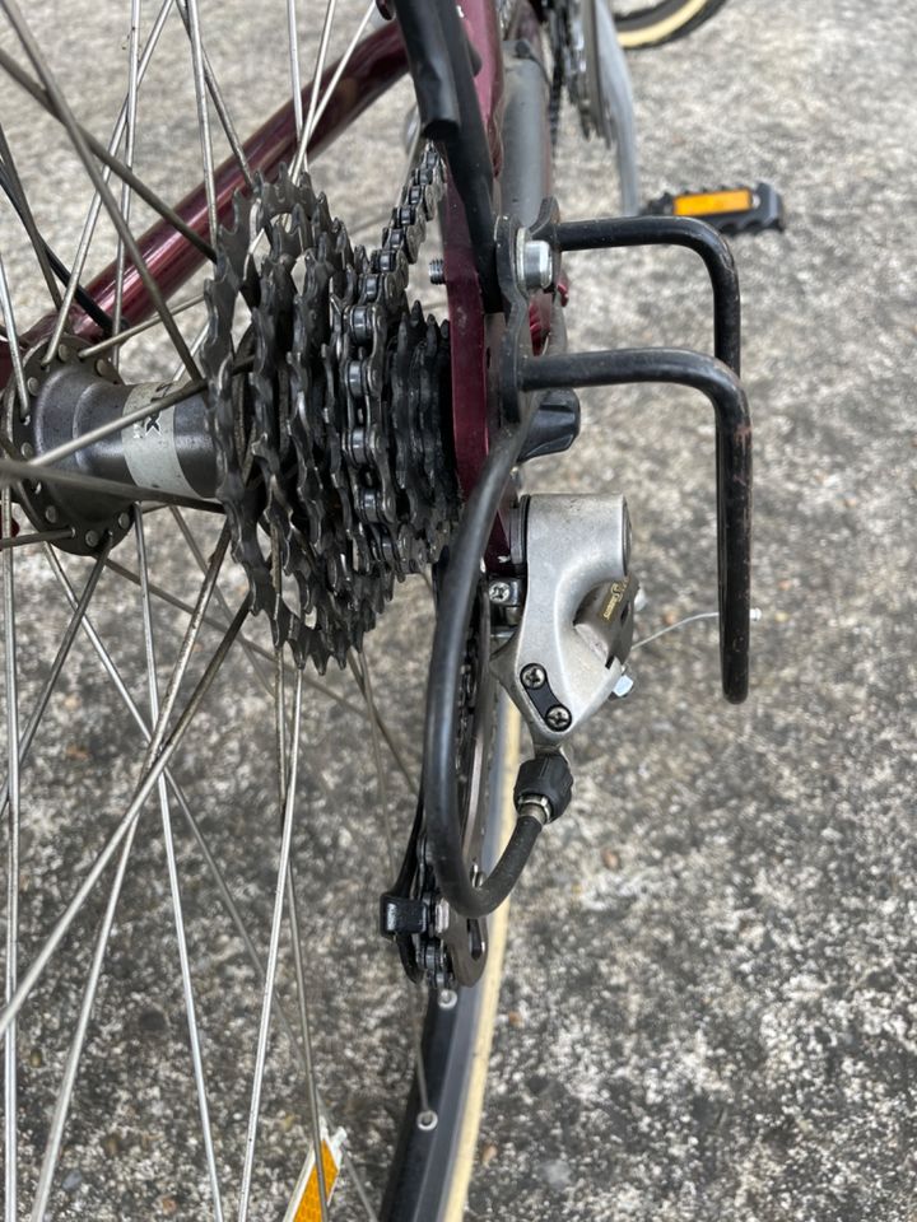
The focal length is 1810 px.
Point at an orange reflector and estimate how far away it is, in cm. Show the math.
Position in the image: (713, 203)
Endpoints: (673, 206), (754, 199)
Size in pixels = sqrt((754 - 673)^2 + (206 - 199)^2) = 81 px
Actual size: about 5.6 cm
Depth = focal length * actual size / size in pixels = 1810 * 5.6 / 81 = 125.1 cm
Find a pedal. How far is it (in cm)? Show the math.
Position in the image: (726, 208)
Endpoints: (646, 205), (782, 210)
Size in pixels = sqrt((782 - 646)^2 + (210 - 205)^2) = 136 px
Actual size: about 9.3 cm
Depth = focal length * actual size / size in pixels = 1810 * 9.3 / 136 = 123.8 cm
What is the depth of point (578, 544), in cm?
69.0
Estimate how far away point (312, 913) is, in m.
0.913
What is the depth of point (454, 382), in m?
0.630
